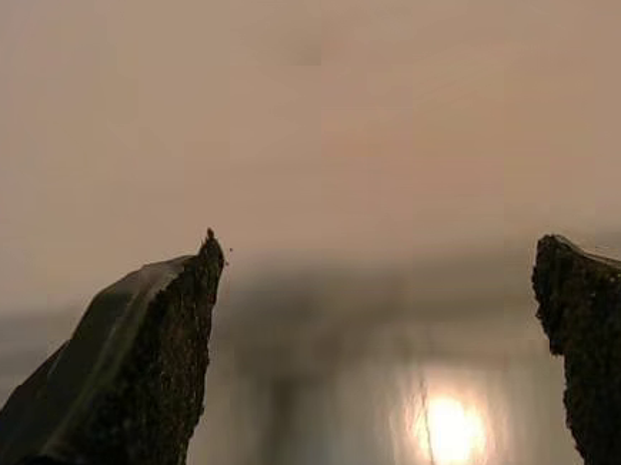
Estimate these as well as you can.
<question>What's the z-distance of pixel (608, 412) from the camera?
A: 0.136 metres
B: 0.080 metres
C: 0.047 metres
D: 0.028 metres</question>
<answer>B</answer>
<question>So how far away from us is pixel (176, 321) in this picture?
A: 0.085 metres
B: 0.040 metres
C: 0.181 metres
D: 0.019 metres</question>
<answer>A</answer>
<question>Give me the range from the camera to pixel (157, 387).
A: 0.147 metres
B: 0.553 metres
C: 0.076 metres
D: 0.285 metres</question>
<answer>C</answer>
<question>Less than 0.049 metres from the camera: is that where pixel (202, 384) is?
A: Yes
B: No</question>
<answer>B</answer>
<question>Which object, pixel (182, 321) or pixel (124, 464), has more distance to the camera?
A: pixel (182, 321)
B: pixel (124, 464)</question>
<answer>A</answer>
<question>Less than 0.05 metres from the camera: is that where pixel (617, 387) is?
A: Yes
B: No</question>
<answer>B</answer>
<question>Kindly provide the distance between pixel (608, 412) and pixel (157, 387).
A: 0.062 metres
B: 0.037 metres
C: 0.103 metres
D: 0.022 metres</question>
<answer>A</answer>
